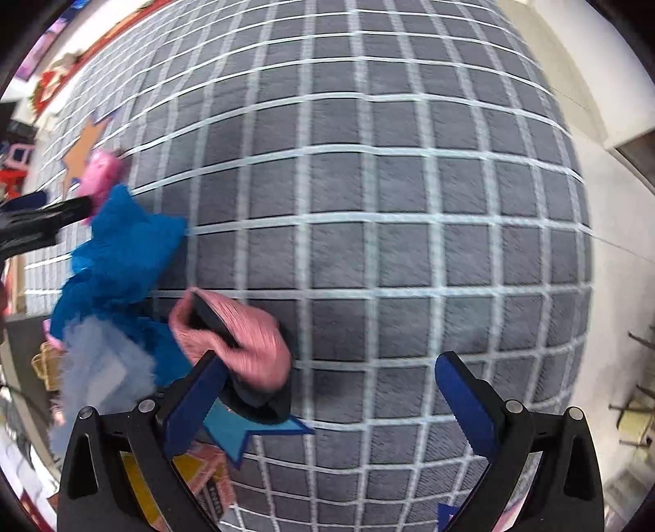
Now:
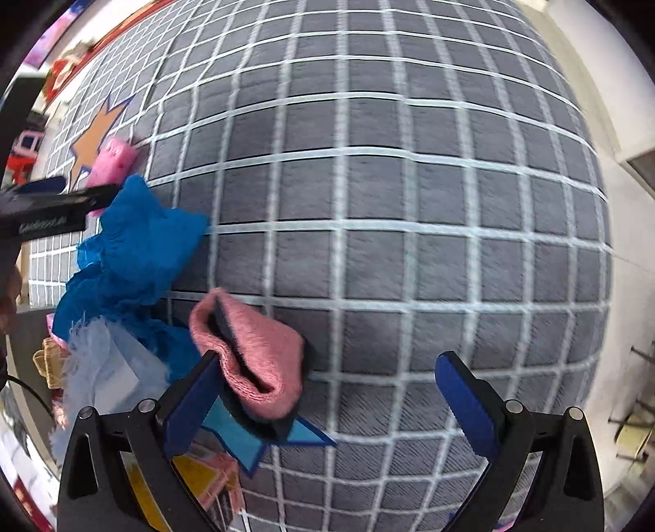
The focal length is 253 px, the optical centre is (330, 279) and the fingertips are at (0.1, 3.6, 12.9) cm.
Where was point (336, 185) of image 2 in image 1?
[299, 183]
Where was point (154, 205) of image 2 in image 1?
[137, 211]
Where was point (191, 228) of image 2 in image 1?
[172, 231]
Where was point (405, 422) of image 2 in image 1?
[379, 408]
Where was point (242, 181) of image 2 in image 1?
[217, 184]
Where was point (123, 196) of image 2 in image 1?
[109, 205]
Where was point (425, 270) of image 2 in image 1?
[386, 258]
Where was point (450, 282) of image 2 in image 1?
[413, 269]
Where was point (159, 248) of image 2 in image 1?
[143, 251]
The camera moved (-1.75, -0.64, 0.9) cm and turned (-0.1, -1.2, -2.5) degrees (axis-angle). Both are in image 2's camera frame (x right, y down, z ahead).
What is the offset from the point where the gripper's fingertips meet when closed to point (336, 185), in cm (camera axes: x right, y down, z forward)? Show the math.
Same point in image 1: (299, 183)
Lens distortion: too large to triangulate
Depth ≈ 14.4 cm
Right of the camera ≈ 0.4 cm
Down from the camera ≈ -5.6 cm
Offset = (right, down, depth) - fingertips = (0.4, -5.6, 14.4) - (0.1, 3.6, 12.9) = (0.3, -9.2, 1.5) cm
Would the fingertips close on that exact spot? no
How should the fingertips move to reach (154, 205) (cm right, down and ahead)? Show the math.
Same point in image 1: (137, 211)
Lens distortion: too large to triangulate
Depth ≈ 14.3 cm
Right of the camera ≈ -12.6 cm
Down from the camera ≈ -5.3 cm
Offset = (right, down, depth) - fingertips = (-12.6, -5.3, 14.3) - (0.1, 3.6, 12.9) = (-12.7, -8.9, 1.4) cm
Would the fingertips close on that exact spot? no
